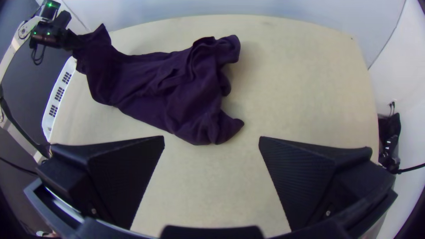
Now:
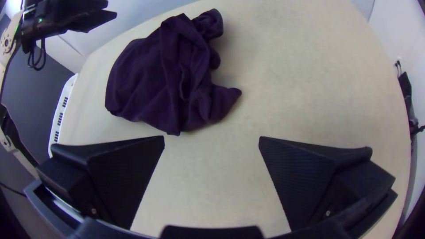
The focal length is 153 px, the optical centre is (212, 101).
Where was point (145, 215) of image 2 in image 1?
[144, 207]
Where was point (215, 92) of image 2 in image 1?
[223, 121]
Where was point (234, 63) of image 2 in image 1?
[242, 94]
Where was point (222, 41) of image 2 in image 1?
[235, 68]
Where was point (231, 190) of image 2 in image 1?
[222, 197]
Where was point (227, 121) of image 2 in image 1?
[228, 144]
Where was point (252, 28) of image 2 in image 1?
[264, 62]
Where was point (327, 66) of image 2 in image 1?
[318, 114]
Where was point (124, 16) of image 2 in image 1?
[140, 5]
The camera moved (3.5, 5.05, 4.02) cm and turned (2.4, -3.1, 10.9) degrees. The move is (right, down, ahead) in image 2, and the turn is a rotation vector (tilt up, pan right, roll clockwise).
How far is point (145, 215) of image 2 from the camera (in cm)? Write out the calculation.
Match in image 1: (144, 207)
Lens distortion: too large to triangulate
Estimated depth ~ 19.4 cm
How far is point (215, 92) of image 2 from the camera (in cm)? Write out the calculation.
Match in image 1: (223, 121)
Lens distortion: small
Corrected for the turn = (223, 121) rotated by (-2.4, 3.1, -10.9) degrees = (236, 124)
Parallax in y = 124 - 92 = 32 px
Pixels from centre = 124 - 101 = 23 px
Depth = (focal length * move down - pixels from centre * move ahead) / parallax = (153 * 5.05 - 23 * 4.02) / 32 = (772.65 - 92.46) / 32 = 680.19 / 32 = 21.3 cm
